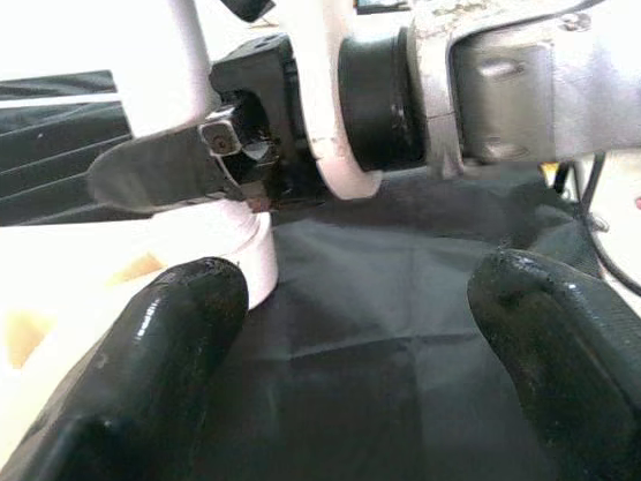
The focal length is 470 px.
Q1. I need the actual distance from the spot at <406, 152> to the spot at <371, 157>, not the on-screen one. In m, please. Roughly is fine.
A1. 0.01 m

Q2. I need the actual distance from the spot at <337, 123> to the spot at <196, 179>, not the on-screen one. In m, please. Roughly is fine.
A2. 0.05 m

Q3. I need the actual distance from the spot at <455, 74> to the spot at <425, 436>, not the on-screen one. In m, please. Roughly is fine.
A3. 0.14 m

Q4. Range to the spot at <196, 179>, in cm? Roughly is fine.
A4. 15 cm

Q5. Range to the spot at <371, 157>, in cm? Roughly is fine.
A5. 13 cm

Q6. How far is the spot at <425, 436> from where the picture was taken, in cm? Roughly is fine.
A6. 18 cm

